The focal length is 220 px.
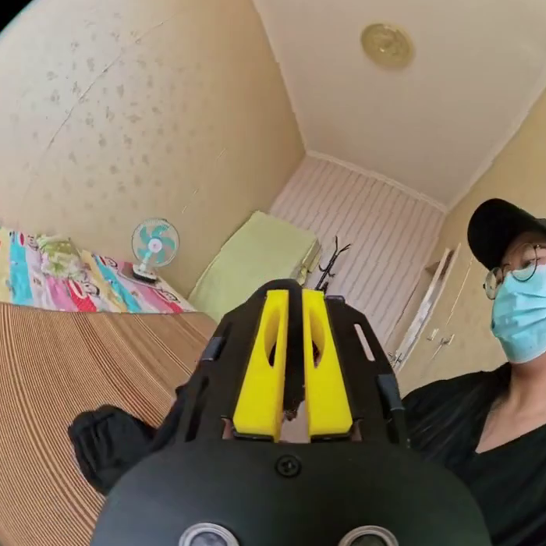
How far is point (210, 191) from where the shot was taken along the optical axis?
1913 mm

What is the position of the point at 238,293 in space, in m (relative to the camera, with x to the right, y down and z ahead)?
(-0.356, 0.206, 2.231)

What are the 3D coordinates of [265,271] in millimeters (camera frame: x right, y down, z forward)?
(-76, -13, 2241)

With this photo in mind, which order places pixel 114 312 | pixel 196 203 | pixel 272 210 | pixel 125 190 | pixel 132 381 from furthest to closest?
pixel 272 210
pixel 196 203
pixel 125 190
pixel 114 312
pixel 132 381

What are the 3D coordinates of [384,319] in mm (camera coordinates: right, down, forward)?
(1164, 476, 2078)

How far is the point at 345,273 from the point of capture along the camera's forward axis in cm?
230.2

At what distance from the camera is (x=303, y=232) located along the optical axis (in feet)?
7.561

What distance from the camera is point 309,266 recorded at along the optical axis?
236.2 centimetres

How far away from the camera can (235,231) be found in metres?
2.431

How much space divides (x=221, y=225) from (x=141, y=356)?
1.655 m

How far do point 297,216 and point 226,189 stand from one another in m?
0.926

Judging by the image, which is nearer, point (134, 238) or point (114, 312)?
point (114, 312)

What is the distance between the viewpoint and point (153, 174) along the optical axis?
1.406 meters

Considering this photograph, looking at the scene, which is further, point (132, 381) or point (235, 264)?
point (235, 264)

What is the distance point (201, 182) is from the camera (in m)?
1.788

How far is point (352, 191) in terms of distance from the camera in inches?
98.02

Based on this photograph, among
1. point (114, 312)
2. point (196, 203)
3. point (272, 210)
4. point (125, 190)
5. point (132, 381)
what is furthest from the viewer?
point (272, 210)

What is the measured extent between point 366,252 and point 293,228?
33.60 inches

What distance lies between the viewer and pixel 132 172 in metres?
1.274

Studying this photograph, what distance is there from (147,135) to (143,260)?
2.860ft

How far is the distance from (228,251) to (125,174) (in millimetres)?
1307

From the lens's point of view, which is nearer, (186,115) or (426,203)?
(186,115)

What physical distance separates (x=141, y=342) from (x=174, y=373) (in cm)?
21.4
